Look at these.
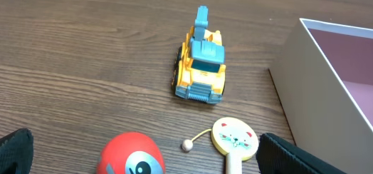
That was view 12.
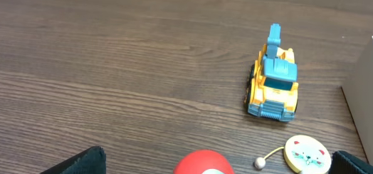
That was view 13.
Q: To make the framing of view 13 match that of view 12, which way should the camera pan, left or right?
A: Right
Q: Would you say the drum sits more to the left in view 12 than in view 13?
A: Yes
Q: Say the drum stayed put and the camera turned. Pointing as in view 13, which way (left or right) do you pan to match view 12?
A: Right
